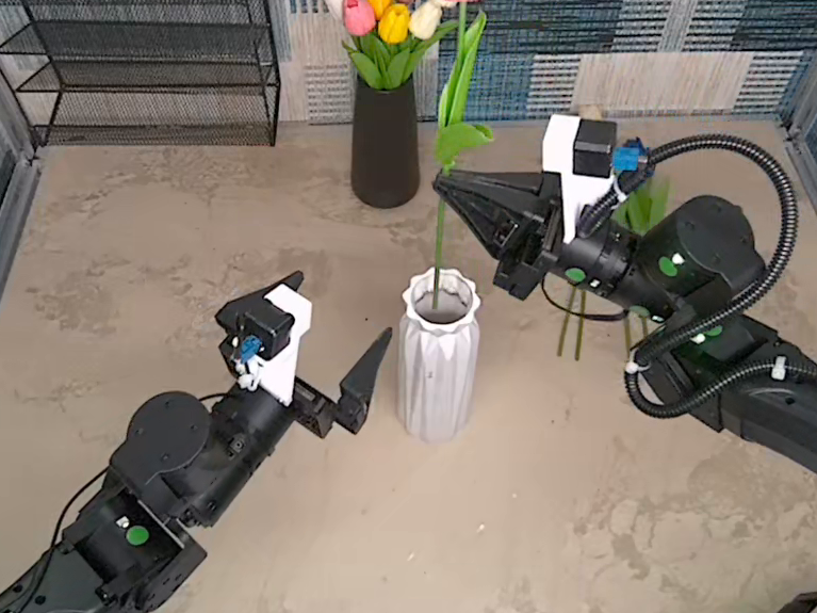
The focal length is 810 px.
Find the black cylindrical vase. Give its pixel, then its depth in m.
(385, 157), 1.124 m
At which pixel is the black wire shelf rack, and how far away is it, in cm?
(114, 26), 113.1 cm
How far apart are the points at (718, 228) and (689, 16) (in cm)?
69.8
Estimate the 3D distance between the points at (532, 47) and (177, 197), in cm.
55.9
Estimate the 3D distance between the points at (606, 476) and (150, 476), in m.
0.56
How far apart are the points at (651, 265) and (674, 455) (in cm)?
43.4
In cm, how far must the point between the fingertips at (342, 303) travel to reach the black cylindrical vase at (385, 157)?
44.9
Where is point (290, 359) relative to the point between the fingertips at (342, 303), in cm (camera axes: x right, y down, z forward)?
-3.3, 2.9, -10.6
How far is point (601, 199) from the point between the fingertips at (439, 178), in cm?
12.8
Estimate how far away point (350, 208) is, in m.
1.14
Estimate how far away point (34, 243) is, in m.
1.11
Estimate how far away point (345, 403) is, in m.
0.64
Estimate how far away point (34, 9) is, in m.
1.09
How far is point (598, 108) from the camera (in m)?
1.26
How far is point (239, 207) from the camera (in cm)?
114.7
